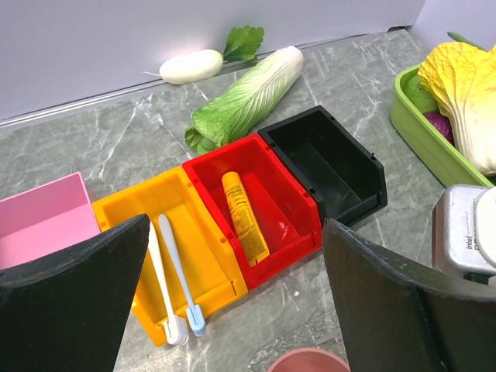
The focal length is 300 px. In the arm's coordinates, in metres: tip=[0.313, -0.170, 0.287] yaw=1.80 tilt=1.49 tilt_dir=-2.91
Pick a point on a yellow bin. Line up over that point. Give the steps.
Yellow bin: at (211, 267)
Going straight down, the gripper lands at: (229, 329)
Gap right in the image ≈ -0.027 m
Gap up in the image ≈ 0.073 m
Image right, in the arm's axes = (cos(yaw), sin(yaw)) = (cos(1.80), sin(1.80)) = (-0.227, 0.974)
Image up, in the arm's axes = (-sin(yaw), cos(yaw)) = (-0.974, -0.227)
Move = gap right × image right + gap up × image up = -0.027 × (-0.227, 0.974) + 0.073 × (-0.974, -0.227) = (-0.065, -0.043) m
Target = tip + move = (0.313, -0.170) + (-0.065, -0.043) = (0.248, -0.213) m
Distance to move = √((-0.065)² + (-0.043)²) = 0.078 m
Lined up already (within 0.02 m)? 0.078 ≥ 0.02, so no
